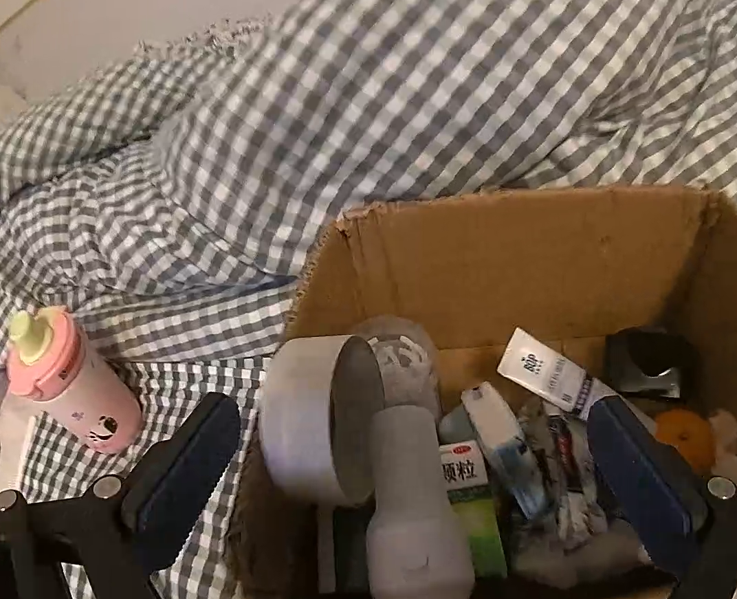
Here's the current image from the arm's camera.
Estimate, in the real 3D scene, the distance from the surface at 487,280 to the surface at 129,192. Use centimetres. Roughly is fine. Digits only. 27
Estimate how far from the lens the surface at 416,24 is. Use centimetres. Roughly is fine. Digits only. 22
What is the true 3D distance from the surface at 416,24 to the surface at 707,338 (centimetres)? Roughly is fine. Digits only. 28
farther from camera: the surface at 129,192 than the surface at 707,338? yes
